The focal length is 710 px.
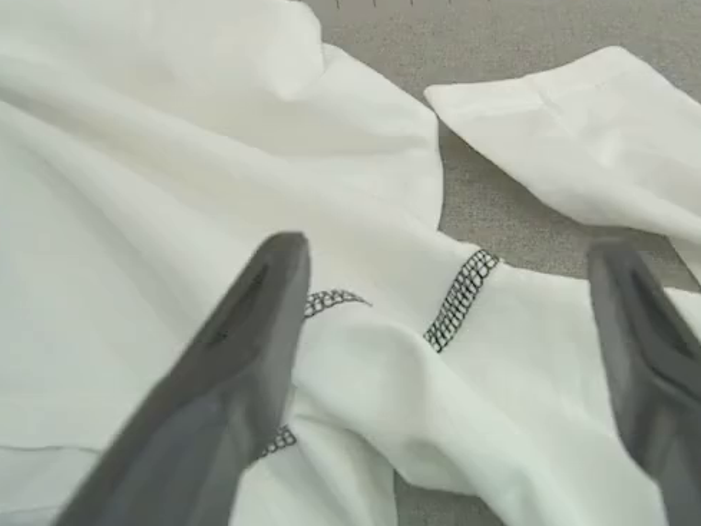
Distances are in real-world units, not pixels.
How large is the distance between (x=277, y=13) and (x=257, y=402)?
0.694 ft

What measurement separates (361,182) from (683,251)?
0.109 metres

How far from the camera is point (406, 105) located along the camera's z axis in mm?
253

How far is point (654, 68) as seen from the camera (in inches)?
11.09

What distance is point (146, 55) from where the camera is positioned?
0.942 feet

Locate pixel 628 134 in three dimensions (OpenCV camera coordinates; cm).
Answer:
(10.1, -4.6, 24.3)

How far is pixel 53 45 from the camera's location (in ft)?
1.027

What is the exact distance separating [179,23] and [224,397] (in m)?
0.234

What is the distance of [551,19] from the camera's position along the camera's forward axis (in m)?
0.333

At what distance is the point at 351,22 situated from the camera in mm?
364

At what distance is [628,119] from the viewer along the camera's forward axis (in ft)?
0.814

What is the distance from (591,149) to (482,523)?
132 millimetres

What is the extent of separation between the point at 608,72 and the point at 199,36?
16.2 cm

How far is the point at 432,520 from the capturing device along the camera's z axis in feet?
0.588

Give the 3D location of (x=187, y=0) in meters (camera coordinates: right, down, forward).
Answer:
(-0.066, -0.107, 0.285)

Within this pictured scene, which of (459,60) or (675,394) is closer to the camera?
(675,394)

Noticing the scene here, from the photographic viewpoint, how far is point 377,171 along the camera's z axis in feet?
0.827

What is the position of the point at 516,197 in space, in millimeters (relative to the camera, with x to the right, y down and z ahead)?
(59, -23, 243)

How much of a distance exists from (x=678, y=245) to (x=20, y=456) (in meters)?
0.197
